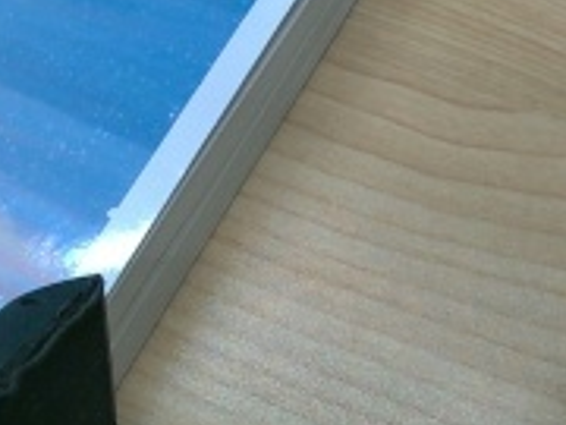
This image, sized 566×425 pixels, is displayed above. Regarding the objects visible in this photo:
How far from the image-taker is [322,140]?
0.470 feet

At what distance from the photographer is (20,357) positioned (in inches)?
2.85

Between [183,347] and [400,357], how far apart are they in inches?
1.54

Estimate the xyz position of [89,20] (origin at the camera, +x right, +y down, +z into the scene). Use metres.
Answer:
(-0.038, -0.037, 0.141)

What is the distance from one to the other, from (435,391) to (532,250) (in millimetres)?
34

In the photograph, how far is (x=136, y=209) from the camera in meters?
0.116

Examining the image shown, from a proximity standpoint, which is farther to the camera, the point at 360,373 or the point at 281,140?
the point at 281,140

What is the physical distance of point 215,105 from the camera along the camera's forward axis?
0.124m

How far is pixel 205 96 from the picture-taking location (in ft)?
0.412

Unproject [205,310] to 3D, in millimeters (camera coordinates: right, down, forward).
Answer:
(-14, 18, 127)

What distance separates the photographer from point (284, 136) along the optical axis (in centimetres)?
14.5

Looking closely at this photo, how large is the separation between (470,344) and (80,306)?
6.8cm

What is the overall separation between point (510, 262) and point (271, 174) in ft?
0.165

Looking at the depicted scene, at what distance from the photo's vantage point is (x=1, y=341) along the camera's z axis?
75 millimetres

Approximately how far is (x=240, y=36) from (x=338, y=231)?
0.041m

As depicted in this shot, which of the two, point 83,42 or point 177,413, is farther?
point 83,42

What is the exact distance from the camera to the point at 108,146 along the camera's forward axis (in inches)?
4.89

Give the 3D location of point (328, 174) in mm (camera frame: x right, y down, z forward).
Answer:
(10, -7, 139)

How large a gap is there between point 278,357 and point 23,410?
5.7cm

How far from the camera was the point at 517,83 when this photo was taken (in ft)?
0.477
